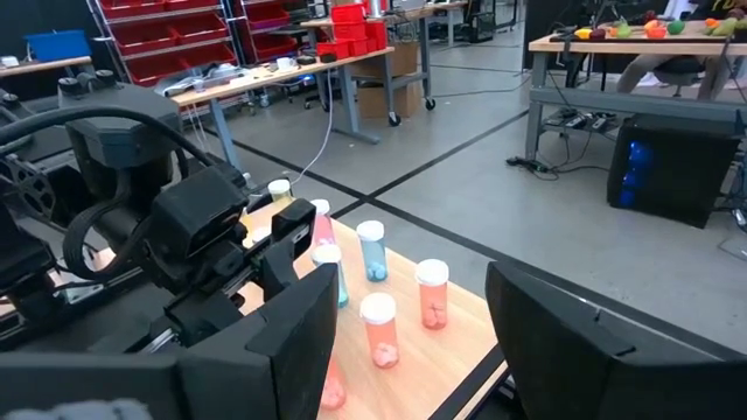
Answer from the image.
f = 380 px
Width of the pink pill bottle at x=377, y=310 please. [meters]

It's about 0.021 meters across.

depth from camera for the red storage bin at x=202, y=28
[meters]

Roughly 4.065 meters from the viewpoint.

